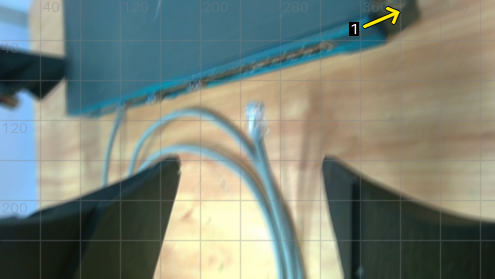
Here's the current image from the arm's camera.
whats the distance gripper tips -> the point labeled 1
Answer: 11.0 centimetres
